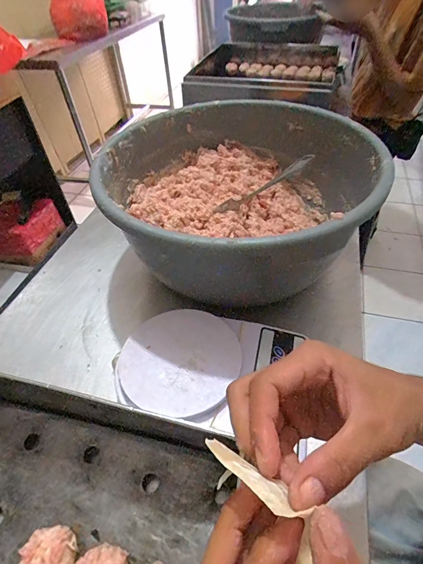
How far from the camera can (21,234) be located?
59.66 inches

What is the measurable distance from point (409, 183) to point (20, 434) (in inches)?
103.13

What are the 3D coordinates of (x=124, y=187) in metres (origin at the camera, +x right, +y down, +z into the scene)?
(-0.131, -0.142, 0.491)

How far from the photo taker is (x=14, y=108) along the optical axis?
130.1 centimetres

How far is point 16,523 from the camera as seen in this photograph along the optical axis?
290 millimetres

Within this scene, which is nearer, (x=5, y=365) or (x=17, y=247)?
(x=5, y=365)

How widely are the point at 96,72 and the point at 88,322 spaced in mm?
2304

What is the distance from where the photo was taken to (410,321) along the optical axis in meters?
1.420

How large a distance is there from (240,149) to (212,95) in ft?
1.274

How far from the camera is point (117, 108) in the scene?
2503 mm

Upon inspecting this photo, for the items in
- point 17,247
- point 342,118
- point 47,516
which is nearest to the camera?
point 47,516

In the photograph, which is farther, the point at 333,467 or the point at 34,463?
the point at 34,463

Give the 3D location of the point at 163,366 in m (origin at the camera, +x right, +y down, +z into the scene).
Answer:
(-0.053, 0.093, 0.359)

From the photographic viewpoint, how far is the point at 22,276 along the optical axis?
1.610 metres

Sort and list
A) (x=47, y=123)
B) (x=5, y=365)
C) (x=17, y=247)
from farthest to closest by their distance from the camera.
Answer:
1. (x=47, y=123)
2. (x=17, y=247)
3. (x=5, y=365)

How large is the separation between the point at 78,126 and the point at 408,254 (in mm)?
1767

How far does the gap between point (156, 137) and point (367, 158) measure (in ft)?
1.036

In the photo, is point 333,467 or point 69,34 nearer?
point 333,467

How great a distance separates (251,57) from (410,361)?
1.336 meters

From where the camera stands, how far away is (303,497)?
0.513ft

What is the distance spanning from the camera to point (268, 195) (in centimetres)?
53.3

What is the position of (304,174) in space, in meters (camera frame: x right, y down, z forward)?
(0.161, -0.185, 0.562)

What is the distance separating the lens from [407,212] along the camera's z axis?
5.926 ft
